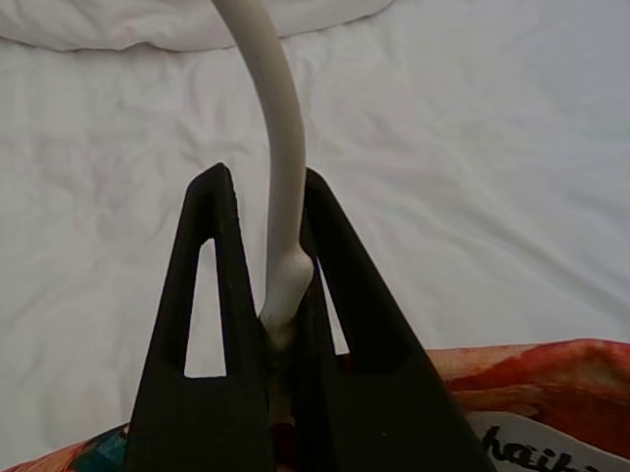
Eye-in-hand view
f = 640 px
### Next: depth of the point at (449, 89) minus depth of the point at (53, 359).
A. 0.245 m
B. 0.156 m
A.

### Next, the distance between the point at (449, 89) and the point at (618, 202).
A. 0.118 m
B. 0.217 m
B.

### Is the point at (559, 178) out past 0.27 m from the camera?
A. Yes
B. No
A.

